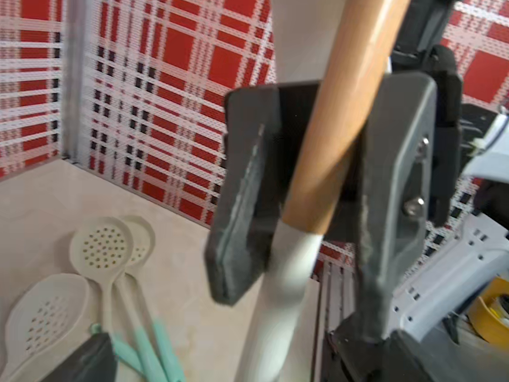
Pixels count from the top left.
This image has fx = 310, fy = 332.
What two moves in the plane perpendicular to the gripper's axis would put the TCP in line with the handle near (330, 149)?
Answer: 0.025 metres to the right and 0.051 metres up
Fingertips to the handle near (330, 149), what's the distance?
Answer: 0.063 metres
